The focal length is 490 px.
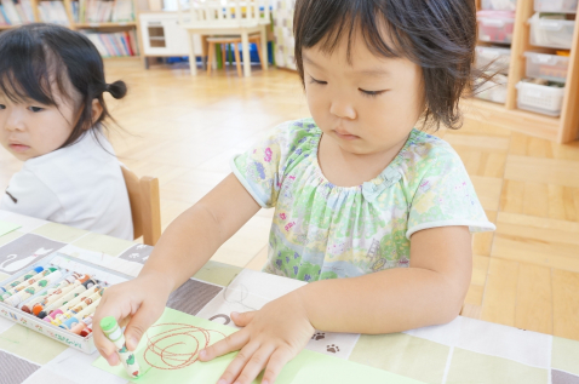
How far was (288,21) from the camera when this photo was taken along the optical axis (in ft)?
12.6

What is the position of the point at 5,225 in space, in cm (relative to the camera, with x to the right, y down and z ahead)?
(-36, 4, 61)

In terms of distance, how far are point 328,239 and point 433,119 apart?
0.66ft

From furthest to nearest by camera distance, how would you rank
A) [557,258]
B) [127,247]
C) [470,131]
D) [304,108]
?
[304,108], [470,131], [557,258], [127,247]

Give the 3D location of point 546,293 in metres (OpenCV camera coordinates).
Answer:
(0.61, 0.24, 1.14)

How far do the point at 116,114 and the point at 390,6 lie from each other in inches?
104

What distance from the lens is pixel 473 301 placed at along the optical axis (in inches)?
44.4

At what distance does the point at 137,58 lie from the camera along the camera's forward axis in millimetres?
4653

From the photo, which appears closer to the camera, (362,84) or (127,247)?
(362,84)

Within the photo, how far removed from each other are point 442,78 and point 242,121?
2186mm

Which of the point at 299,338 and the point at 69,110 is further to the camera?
the point at 69,110

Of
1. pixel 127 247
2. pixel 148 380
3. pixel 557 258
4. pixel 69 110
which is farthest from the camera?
pixel 557 258

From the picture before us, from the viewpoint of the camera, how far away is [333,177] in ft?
2.11

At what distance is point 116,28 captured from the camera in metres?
4.77

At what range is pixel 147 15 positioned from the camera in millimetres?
4286

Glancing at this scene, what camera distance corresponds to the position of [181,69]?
441 cm

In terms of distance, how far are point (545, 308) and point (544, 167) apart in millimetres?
923

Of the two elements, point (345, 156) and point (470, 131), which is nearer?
point (345, 156)

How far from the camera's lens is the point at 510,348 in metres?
0.40

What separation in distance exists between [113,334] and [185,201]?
134 centimetres

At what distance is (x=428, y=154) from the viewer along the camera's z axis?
58 cm

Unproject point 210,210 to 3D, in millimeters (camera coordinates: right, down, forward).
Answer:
(-101, 23, 622)

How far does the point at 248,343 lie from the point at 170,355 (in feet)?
0.22
